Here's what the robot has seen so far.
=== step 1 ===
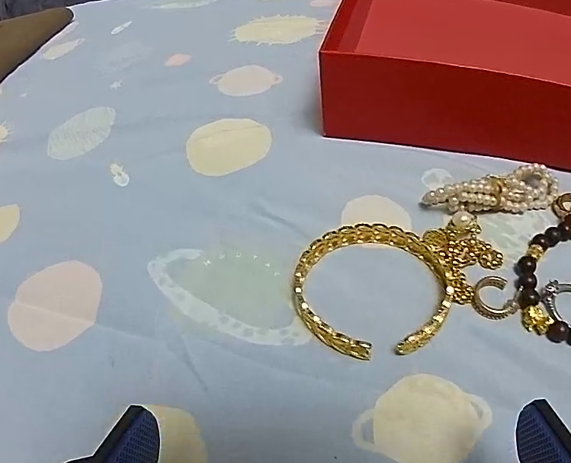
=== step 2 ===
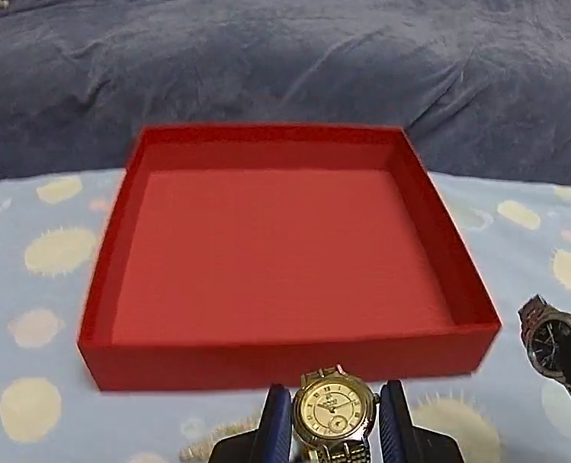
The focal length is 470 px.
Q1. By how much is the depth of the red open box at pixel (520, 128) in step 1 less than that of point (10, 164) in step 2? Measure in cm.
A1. 61.8

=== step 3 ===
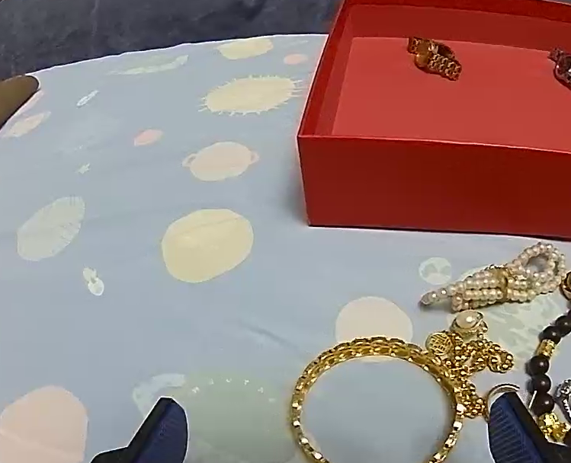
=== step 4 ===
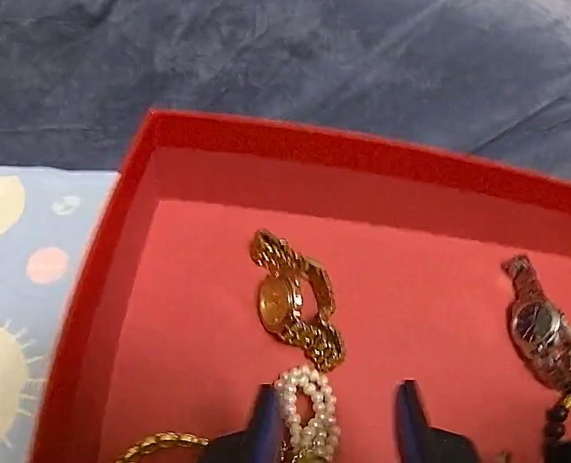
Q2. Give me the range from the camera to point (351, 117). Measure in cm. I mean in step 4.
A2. 61.0

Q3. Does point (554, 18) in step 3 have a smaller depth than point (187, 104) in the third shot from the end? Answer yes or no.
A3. Yes

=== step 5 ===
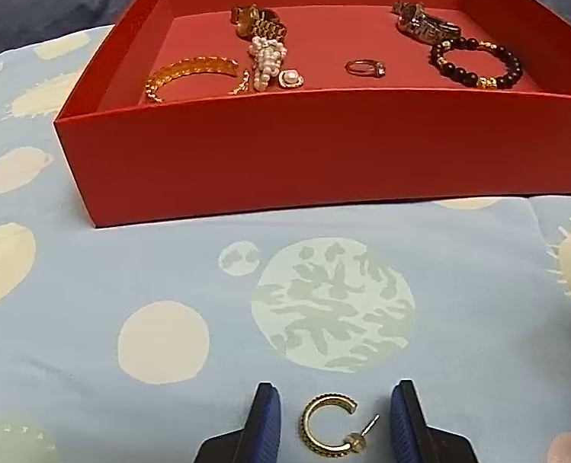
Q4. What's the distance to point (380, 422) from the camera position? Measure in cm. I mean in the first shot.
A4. 13.9

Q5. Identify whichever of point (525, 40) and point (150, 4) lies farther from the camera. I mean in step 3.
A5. point (150, 4)

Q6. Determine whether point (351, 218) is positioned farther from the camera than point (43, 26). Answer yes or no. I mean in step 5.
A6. No

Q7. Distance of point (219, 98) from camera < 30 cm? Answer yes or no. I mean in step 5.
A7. Yes

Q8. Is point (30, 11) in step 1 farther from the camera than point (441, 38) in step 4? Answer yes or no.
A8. Yes

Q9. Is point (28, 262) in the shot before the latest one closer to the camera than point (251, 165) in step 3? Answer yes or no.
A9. Yes

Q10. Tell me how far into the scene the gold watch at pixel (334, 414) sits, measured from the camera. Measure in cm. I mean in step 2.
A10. 10.9

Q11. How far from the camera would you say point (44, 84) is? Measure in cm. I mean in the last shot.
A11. 27.6

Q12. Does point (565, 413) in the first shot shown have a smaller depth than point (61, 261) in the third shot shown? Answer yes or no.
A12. Yes

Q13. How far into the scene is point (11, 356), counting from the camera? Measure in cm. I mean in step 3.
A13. 18.7

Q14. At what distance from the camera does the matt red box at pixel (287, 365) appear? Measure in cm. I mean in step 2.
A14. 25.3

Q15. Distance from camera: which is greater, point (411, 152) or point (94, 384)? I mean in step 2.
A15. point (411, 152)

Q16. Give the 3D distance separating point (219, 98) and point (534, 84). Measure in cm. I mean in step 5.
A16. 20.9

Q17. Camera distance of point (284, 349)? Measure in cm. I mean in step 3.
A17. 17.4

